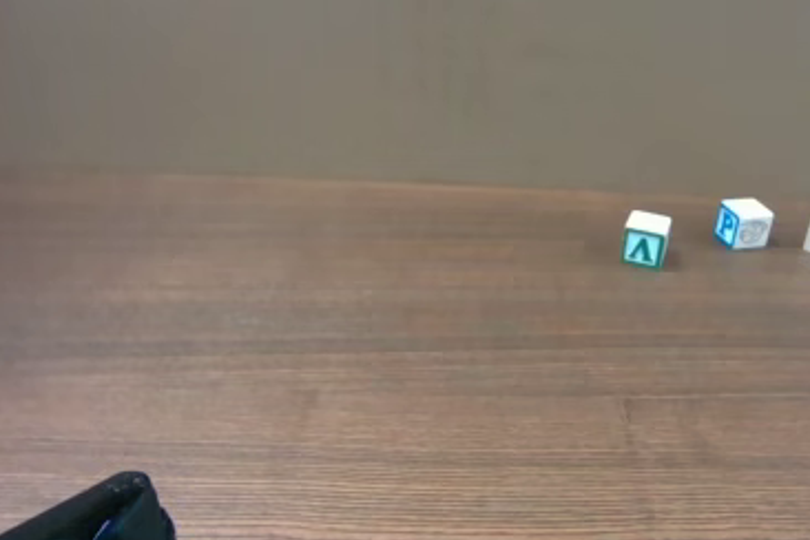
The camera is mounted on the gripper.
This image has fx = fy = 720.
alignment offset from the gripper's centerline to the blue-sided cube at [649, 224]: right: 9.5 centimetres / down: 13.1 centimetres
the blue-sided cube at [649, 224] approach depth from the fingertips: 39.4 centimetres
